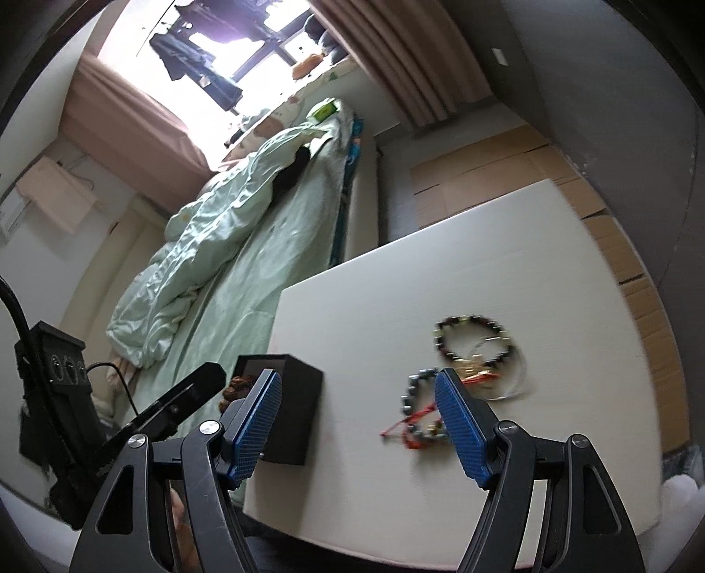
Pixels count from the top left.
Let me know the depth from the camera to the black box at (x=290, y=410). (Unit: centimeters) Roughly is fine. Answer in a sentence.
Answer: Its depth is about 25 centimeters.
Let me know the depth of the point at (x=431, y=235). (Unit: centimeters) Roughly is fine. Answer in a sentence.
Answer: Its depth is about 31 centimeters.
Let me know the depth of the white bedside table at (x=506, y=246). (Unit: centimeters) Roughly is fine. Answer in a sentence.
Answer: Its depth is about 23 centimeters.
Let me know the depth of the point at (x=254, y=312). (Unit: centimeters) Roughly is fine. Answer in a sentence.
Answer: Its depth is about 47 centimeters.
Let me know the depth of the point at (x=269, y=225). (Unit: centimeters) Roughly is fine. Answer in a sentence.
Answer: Its depth is about 67 centimeters.
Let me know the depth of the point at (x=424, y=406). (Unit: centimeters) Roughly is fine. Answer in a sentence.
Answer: Its depth is about 22 centimeters.
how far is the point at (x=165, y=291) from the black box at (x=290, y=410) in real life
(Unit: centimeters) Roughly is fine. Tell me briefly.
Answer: Roughly 88 centimeters in a straight line.
